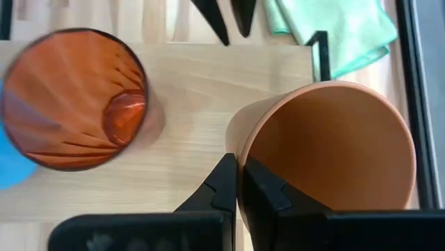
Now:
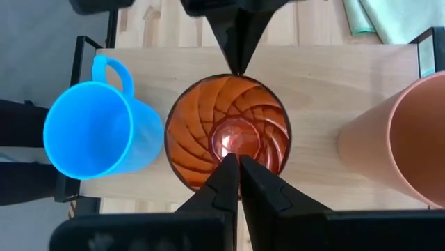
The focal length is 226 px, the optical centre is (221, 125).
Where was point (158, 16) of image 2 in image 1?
[66, 4]
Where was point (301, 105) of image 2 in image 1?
[201, 107]
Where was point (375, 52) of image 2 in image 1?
[273, 53]
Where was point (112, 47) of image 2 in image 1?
[7, 38]
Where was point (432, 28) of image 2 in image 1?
[317, 33]
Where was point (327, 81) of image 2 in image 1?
[227, 82]
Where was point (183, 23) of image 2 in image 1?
[96, 13]
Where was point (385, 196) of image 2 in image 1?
hidden
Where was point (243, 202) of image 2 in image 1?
on the gripper
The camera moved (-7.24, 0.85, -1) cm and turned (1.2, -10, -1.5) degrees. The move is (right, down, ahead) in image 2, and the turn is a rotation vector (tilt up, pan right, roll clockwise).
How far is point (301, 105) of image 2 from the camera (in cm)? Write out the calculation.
Match in image 1: (201, 107)
Lens distortion: small
Corrected for the turn = (201, 107) rotated by (-1.2, 10, 1.5) degrees = (241, 112)
Disparity in x = 241 - 301 = -60 px
Pixels from centre = 241 - 221 = 20 px
Depth = (focal length * move right - pixels from centre * move ahead) / disparity = (226 * (-7.24) - 20 * (-1)) / (-60) = (-1636.24 - (-20)) / (-60) = -1616.24 / (-60) = 26.9 cm
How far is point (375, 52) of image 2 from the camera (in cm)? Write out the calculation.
Match in image 1: (273, 53)
Lens distortion: small
Corrected for the turn = (273, 53) rotated by (-1.2, 10, 1.5) degrees = (318, 56)
Disparity in x = 318 - 375 = -57 px
Pixels from centre = 318 - 221 = 97 px
Depth = (focal length * move right - pixels from centre * move ahead) / disparity = (226 * (-7.24) - 97 * (-1)) / (-57) = (-1636.24 - (-97)) / (-57) = -1539.24 / (-57) = 27.0 cm
